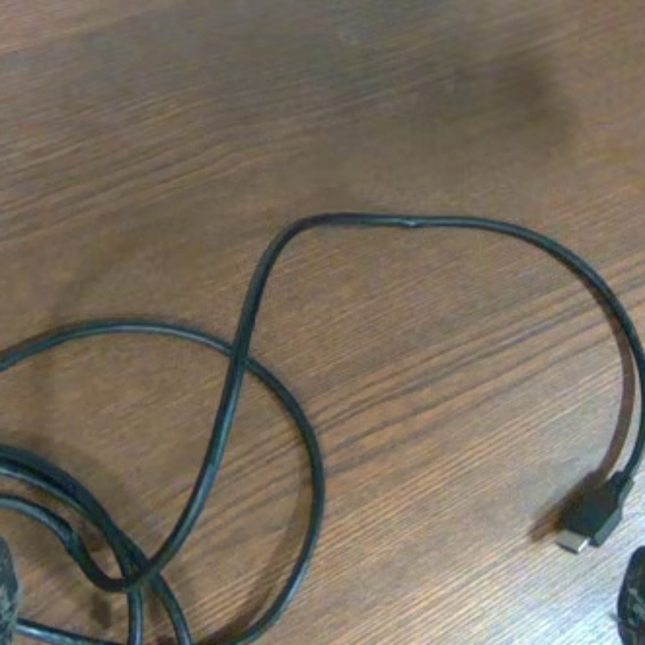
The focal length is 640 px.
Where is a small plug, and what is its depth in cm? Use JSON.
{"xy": [591, 517], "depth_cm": 30.6}
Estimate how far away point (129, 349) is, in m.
0.29
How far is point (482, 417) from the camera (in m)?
0.32
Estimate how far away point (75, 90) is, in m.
0.32
